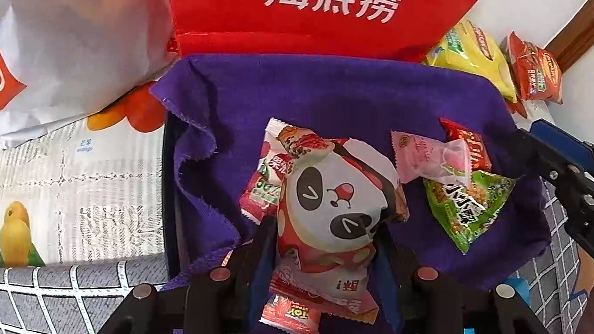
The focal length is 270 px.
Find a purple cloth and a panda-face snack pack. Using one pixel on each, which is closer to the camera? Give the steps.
Purple cloth: pixel (226, 96), depth ~ 19.9 cm
Panda-face snack pack: pixel (340, 187), depth ~ 9.4 cm
Compare the depths: 9.4 < 19.9
Closer to the camera: panda-face snack pack
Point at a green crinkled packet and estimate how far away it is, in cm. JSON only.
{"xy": [464, 213], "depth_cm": 19.1}
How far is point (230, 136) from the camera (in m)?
0.19
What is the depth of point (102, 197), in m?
0.15
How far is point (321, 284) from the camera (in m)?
0.10
